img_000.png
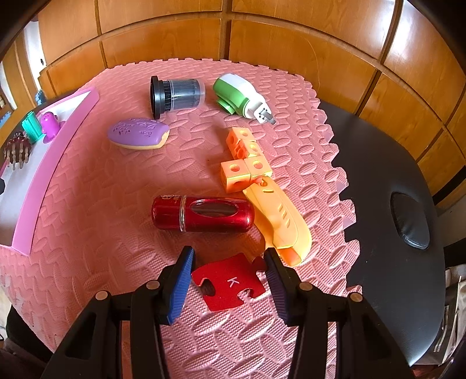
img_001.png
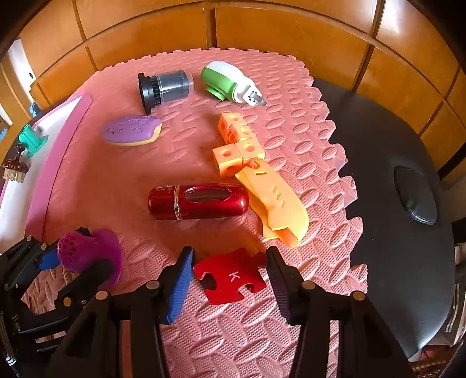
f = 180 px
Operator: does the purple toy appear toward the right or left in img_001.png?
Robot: left
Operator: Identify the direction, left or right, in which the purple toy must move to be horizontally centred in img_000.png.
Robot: right
